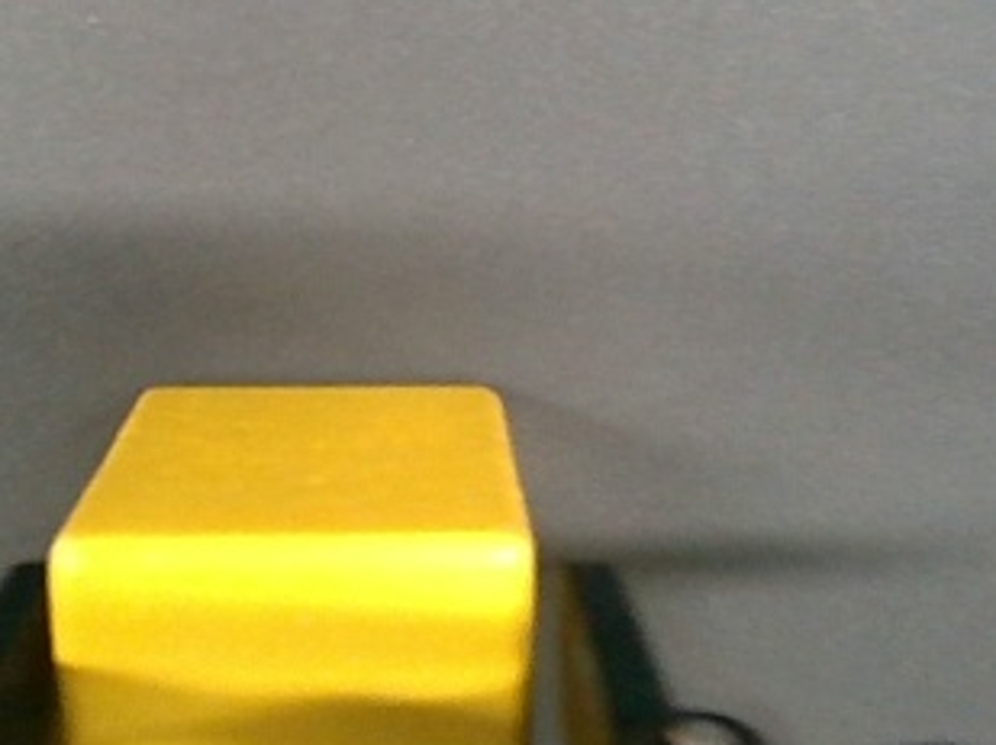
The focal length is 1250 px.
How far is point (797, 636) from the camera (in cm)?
17.8
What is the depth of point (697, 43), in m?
0.17
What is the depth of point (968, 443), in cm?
17.4
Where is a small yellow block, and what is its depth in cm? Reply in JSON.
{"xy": [294, 662], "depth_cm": 12.5}
